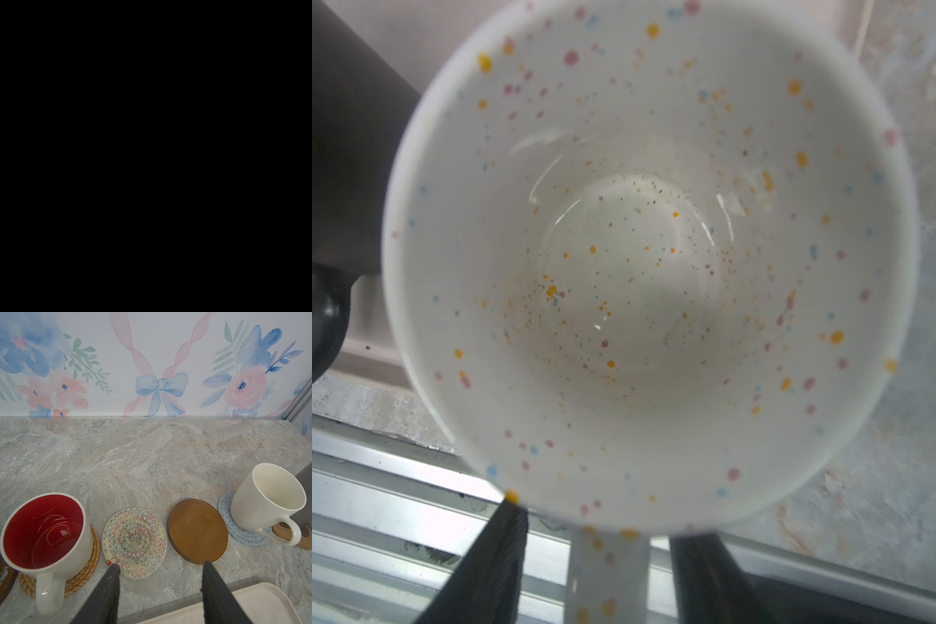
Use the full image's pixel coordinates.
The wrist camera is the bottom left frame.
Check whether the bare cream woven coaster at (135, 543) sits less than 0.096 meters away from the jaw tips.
no
